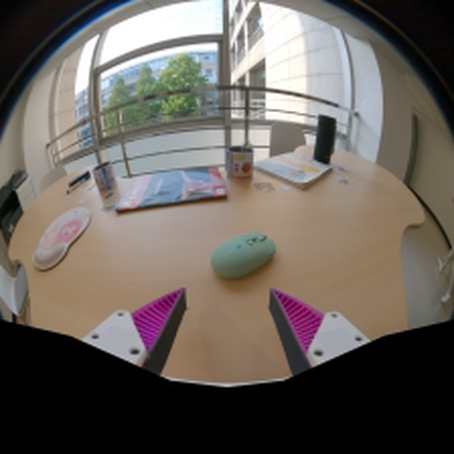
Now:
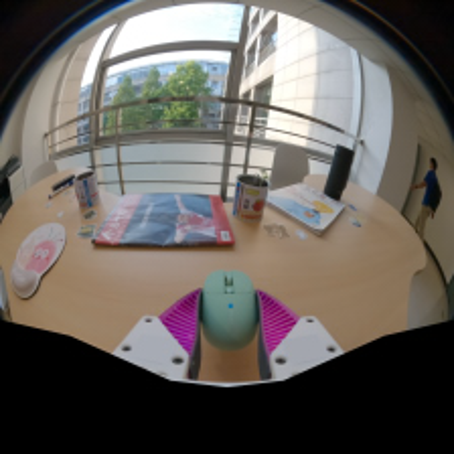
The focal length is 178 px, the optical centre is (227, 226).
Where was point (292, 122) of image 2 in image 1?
[289, 101]
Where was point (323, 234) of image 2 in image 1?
[307, 188]
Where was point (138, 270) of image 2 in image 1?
[154, 221]
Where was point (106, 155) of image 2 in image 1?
[112, 153]
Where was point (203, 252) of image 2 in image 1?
[204, 204]
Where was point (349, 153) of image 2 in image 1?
[331, 120]
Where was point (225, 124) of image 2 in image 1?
[223, 110]
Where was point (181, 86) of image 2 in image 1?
[175, 79]
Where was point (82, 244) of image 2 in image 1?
[106, 215]
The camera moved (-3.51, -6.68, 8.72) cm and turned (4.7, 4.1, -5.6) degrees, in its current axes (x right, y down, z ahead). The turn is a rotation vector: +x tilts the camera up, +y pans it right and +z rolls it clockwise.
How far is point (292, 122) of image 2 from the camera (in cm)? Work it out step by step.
In image 1: (289, 101)
Lens distortion: too large to triangulate
Depth ≈ 147.2 cm
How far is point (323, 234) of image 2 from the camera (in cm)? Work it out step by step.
In image 1: (307, 188)
Lens distortion: too large to triangulate
Depth ≈ 38.3 cm
